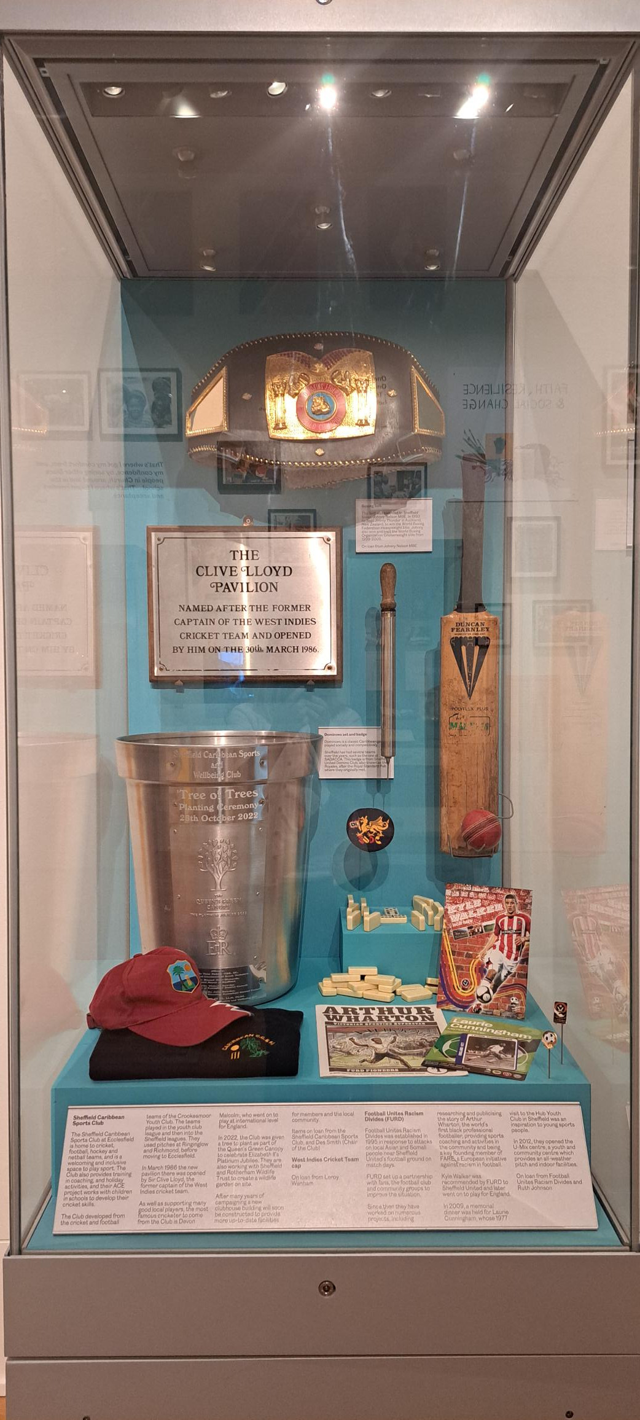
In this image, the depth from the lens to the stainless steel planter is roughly 197 cm.
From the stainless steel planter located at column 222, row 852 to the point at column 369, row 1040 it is 45 cm.
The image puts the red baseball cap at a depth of 201 cm.
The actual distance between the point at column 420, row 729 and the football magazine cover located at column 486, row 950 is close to 45 cm.
